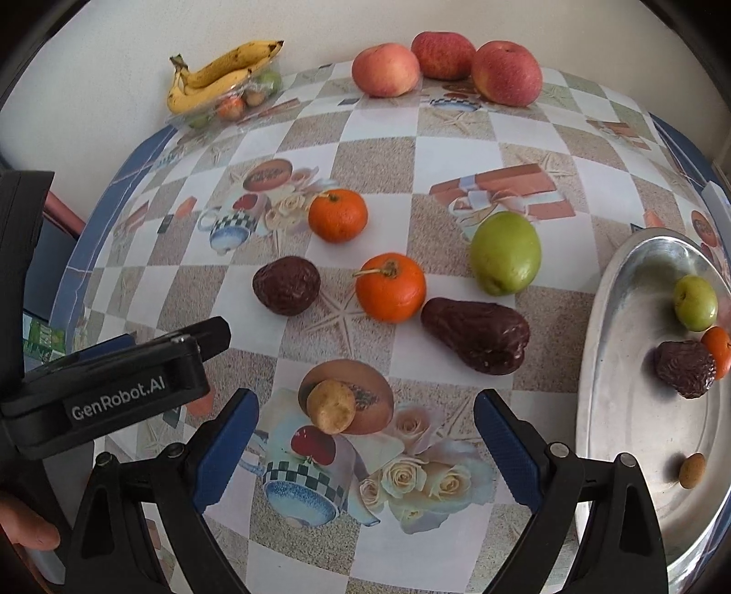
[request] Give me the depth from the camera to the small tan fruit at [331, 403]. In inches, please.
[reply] 4.8
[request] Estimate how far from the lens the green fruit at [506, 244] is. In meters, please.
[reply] 0.116
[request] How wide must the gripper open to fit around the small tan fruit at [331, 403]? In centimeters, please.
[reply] 2.3
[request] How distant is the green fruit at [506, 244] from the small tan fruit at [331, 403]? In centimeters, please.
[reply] 10.9
